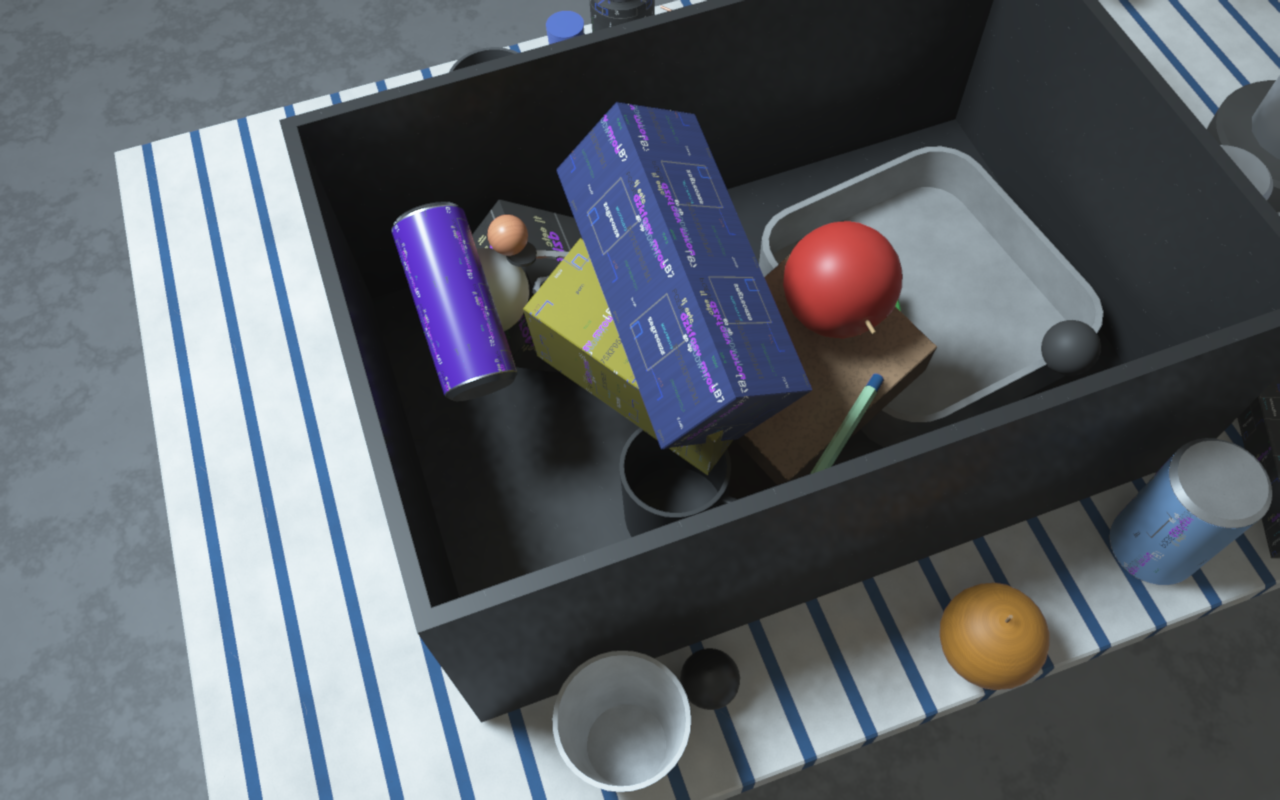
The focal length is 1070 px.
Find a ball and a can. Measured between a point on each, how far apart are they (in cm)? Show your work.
Ball: pixel (710, 678), depth ~ 74.2 cm
Can: pixel (1190, 511), depth ~ 71.1 cm
Gap in the image plane ~ 33.8 cm
Depth gap = 74.2 - 71.1 = 3.1 cm
Total distance = sqrt(gap in the image plane**2 + depth gap**2) = sqrt(33.8**2 + 3.1**2) = 33.9 cm
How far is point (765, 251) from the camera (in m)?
0.903
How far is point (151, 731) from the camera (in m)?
1.378
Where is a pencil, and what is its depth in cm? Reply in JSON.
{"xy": [849, 423], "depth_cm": 74.2}
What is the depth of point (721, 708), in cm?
77.4
